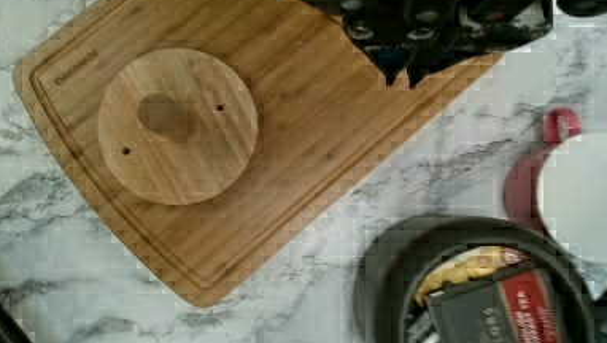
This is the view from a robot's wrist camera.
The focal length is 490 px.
### What's the range from the camera to pixel (259, 216)?
(1) 9.1 inches (2) 4.5 inches (3) 18.4 inches
(3) 18.4 inches

### How far away does pixel (224, 151) sit from the point where this was shot?
(1) 17.6 inches (2) 12.2 inches (3) 25.3 inches
(1) 17.6 inches

### pixel (536, 299) or pixel (137, 181) nearer to camera
(1) pixel (536, 299) (2) pixel (137, 181)
(1) pixel (536, 299)

